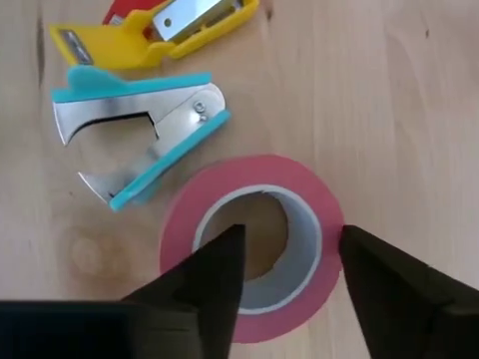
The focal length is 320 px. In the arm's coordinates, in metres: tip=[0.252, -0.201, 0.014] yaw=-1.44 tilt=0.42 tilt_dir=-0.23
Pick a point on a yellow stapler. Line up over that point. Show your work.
Yellow stapler: at (155, 24)
Spot straight below the gripper: (278, 231)
Gap right in the picture ≈ -0.048 m
Gap up in the picture ≈ 0.077 m
Picture right, in the arm's axes = (cos(yaw), sin(yaw)) = (cos(-1.44), sin(-1.44)) = (0.130, -0.991)
Picture up, in the arm's axes = (-sin(yaw), cos(yaw)) = (0.991, 0.130)
Move = gap right * picture right + gap up * picture up = -0.048 * (0.130, -0.991) + 0.077 * (0.991, 0.130) = (0.070, 0.058) m
Target = tip + move = (0.252, -0.201) + (0.070, 0.058) = (0.322, -0.143) m
Length of the move = sqrt(0.070^2 + 0.058^2) = 0.091 m
Already lined up (within 0.02 m)? 0.091 >= 0.02, so no
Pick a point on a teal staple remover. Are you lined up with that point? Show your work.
Teal staple remover: at (180, 120)
Spot straight below the gripper: (278, 231)
Gap right in the picture ≈ -0.039 m
Gap up in the picture ≈ 0.042 m
Picture right, in the arm's axes = (cos(yaw), sin(yaw)) = (cos(-1.44), sin(-1.44)) = (0.130, -0.991)
Picture up, in the arm's axes = (-sin(yaw), cos(yaw)) = (0.991, 0.130)
Move = gap right * picture right + gap up * picture up = -0.039 * (0.130, -0.991) + 0.042 * (0.991, 0.130) = (0.037, 0.044) m
Target = tip + move = (0.252, -0.201) + (0.037, 0.044) = (0.289, -0.157) m
Length of the move = sqrt(0.037^2 + 0.044^2) = 0.057 m
Lined up (within 0.02 m)? 0.057 >= 0.02, so no
